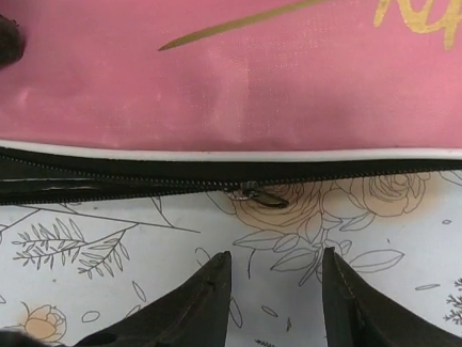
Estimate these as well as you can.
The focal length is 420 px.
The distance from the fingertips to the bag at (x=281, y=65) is 6.6 cm.
